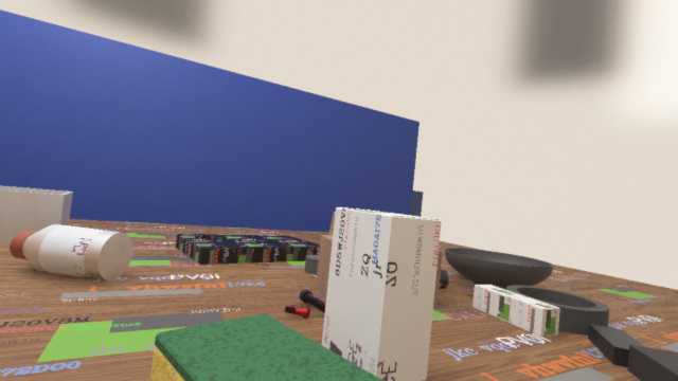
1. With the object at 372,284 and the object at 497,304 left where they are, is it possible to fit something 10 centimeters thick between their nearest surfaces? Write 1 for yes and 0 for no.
1
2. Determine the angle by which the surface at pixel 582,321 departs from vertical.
0°
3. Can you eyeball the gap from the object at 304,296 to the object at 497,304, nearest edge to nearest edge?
18 centimeters
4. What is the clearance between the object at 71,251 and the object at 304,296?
19 centimeters
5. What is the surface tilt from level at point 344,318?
90°
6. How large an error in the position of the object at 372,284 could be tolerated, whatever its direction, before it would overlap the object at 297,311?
7 centimeters
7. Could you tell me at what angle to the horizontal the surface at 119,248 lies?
90°
